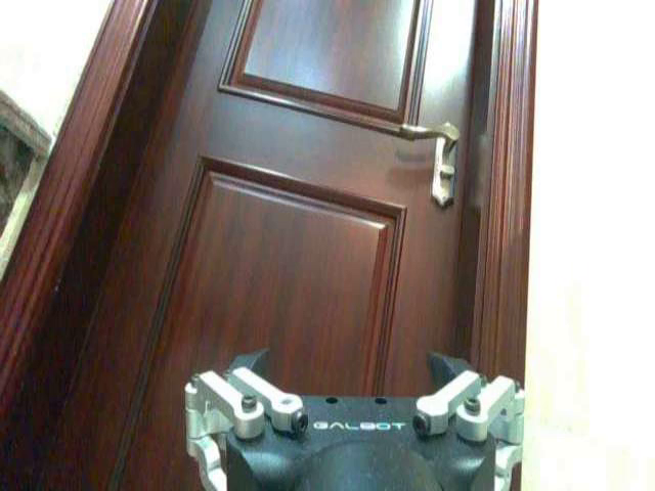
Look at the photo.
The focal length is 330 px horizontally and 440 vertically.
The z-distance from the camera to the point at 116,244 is 63 centimeters.
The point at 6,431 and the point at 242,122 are 54 centimeters apart.
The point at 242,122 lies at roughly 71 centimeters from the camera.
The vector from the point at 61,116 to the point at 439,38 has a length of 78 centimeters.
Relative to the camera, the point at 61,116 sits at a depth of 60 centimeters.
